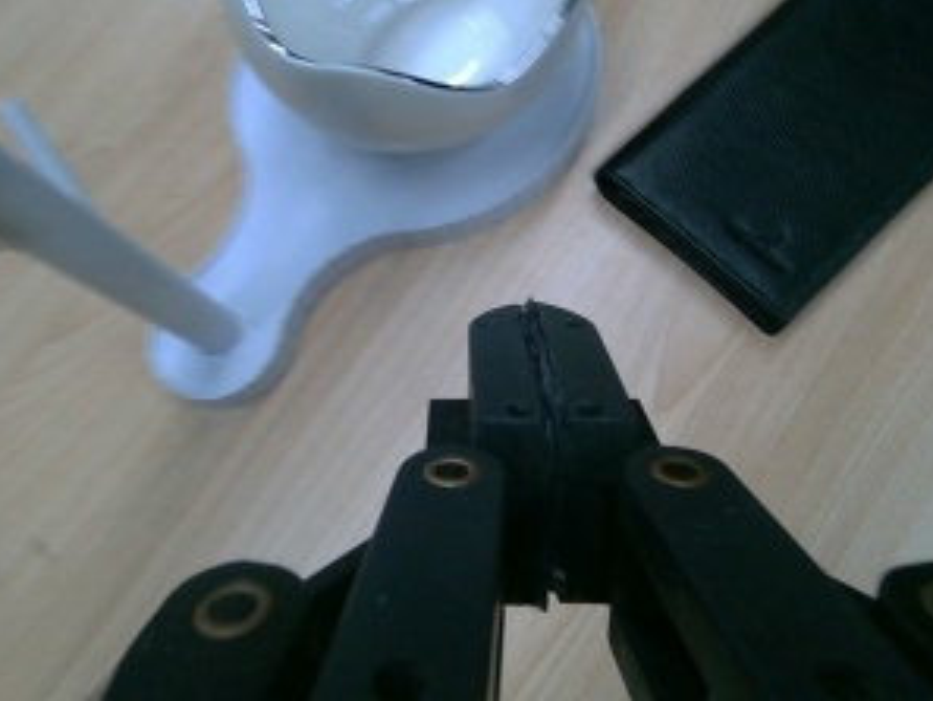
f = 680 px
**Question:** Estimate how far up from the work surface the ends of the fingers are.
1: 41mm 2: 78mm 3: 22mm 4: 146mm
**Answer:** 4

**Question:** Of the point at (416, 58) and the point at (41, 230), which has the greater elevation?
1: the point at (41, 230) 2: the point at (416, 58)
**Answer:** 1

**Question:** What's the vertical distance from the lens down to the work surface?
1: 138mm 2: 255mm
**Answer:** 2

